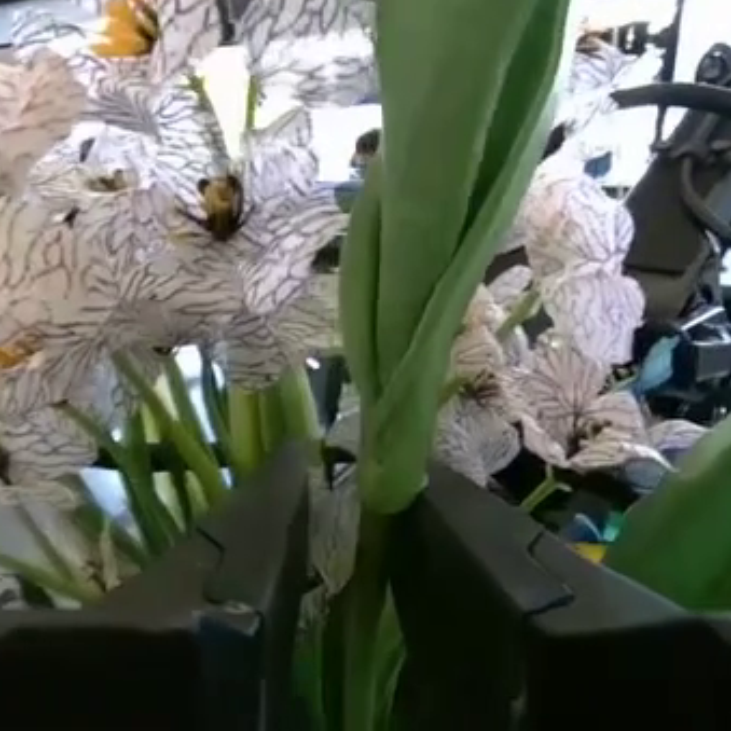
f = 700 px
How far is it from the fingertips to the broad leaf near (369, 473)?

2.0 centimetres

